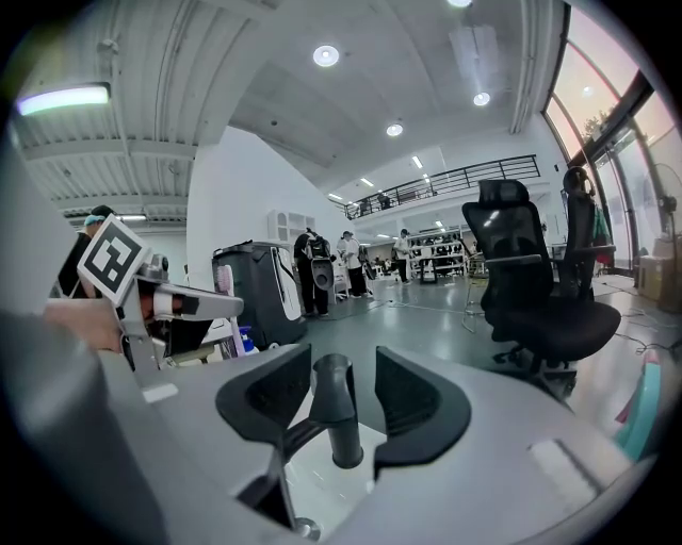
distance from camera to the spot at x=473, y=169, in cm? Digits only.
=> 375
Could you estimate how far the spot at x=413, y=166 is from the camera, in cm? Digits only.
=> 523
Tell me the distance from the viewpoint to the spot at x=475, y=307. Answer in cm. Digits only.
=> 180
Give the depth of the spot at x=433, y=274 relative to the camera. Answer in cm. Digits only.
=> 464
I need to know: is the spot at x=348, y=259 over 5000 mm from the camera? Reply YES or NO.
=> NO.
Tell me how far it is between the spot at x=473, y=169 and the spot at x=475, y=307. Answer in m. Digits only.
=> 4.71
